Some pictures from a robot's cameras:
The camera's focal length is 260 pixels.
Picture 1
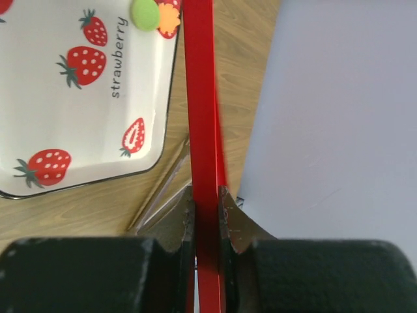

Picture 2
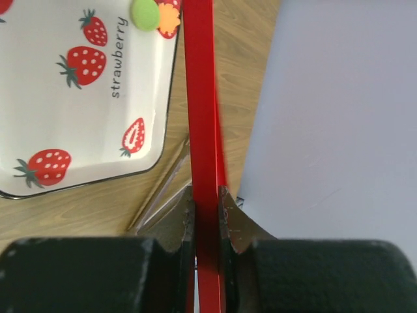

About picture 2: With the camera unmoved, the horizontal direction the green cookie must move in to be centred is right.
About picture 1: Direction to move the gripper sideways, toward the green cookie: left.
